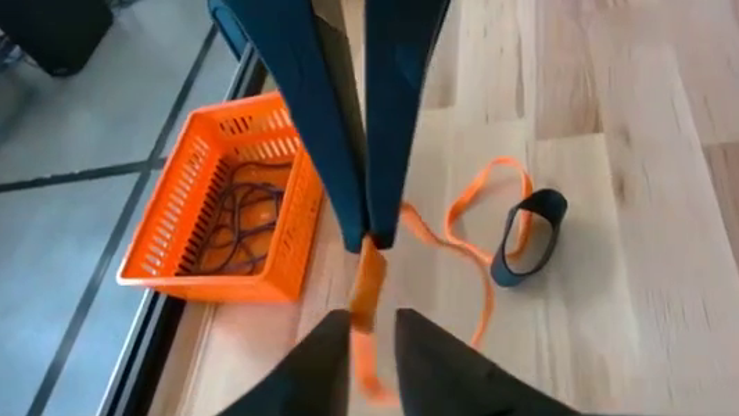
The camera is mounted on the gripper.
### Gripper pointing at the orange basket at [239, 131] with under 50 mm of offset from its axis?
no

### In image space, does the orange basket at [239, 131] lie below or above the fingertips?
above

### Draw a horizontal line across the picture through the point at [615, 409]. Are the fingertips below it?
no

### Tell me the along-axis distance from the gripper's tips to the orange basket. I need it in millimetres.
approximately 262 mm

